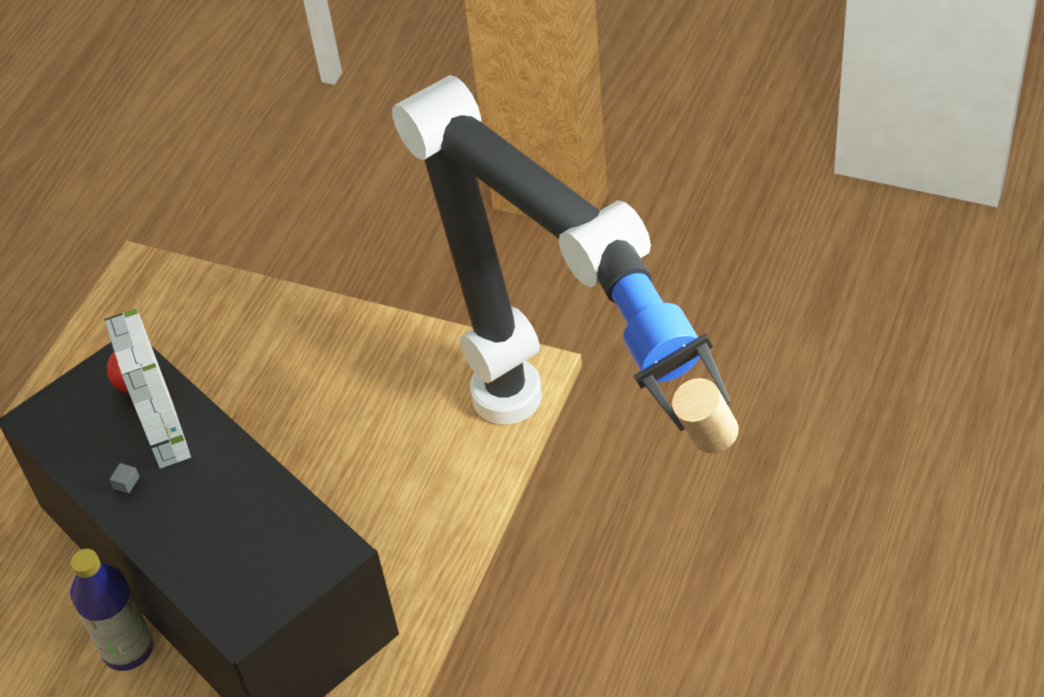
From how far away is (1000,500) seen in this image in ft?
9.80

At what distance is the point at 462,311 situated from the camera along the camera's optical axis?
11.030 feet

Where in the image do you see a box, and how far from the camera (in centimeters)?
(147, 388), 197.1 centimeters

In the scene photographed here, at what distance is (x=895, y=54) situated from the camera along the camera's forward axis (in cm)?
322.8

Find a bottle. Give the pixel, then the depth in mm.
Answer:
[109, 612], 2019 mm

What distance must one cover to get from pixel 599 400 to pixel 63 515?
1.24 metres

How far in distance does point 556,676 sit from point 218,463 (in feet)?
3.14

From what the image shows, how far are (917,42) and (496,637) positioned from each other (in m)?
1.31

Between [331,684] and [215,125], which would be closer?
[331,684]

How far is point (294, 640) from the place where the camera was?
1.96 meters

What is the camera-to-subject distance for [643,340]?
73.08 inches

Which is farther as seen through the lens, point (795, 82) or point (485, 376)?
point (795, 82)

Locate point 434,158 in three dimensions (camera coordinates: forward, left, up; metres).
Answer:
(2.032, 0.101, 0.218)

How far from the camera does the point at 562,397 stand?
2.34 metres

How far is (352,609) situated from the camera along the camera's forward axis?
2006mm

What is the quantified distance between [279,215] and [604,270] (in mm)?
1743

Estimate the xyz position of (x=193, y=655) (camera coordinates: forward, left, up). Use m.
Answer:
(2.056, 0.382, -0.357)

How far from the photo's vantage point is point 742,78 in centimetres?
371.5

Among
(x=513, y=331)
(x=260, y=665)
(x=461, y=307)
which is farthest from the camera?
(x=461, y=307)
